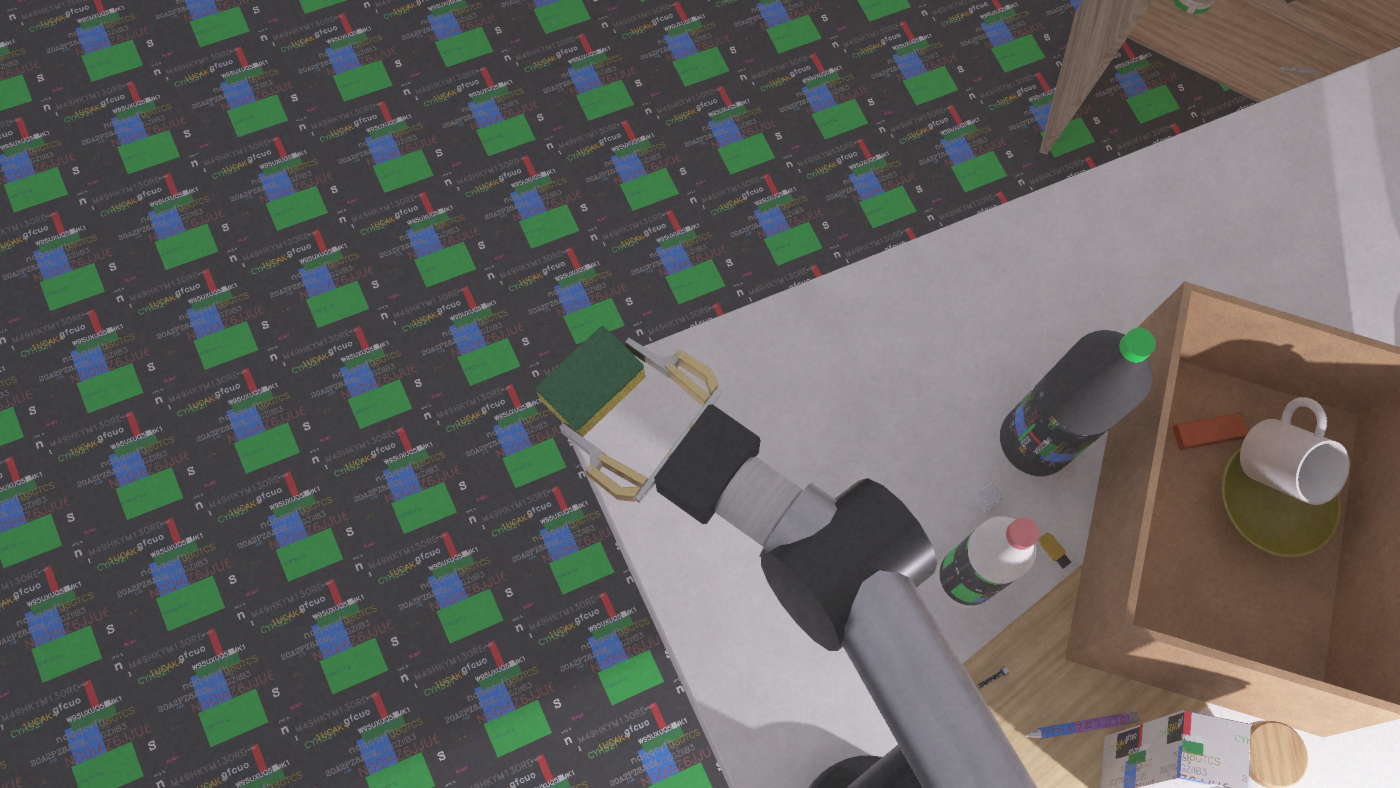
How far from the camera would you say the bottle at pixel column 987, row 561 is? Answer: 1.54 m
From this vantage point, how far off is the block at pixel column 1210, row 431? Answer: 1.77 m
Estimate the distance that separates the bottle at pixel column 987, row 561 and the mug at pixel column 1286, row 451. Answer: 0.39 m
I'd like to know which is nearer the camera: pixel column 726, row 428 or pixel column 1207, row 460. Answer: pixel column 726, row 428
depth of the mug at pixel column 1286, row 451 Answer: 1.66 m
